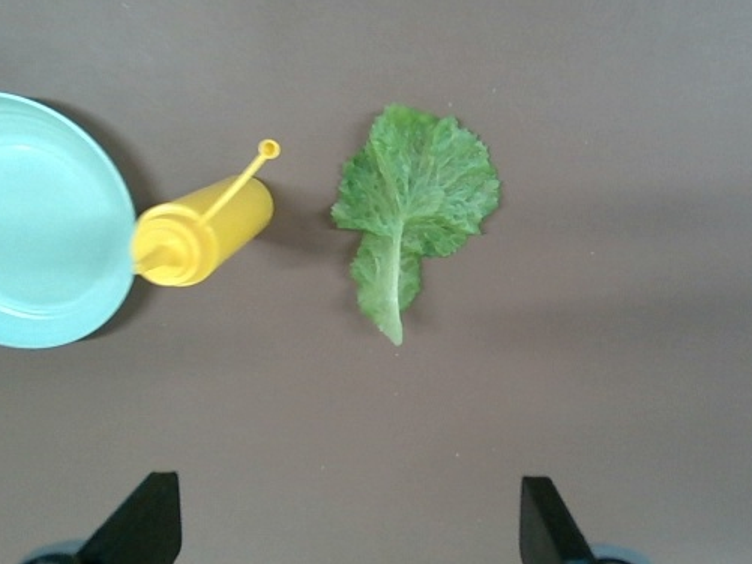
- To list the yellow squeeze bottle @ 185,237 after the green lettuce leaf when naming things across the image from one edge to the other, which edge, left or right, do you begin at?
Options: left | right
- right
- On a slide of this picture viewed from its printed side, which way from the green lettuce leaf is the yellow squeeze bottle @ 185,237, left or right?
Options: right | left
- left
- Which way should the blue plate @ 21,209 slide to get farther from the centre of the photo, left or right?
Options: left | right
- left
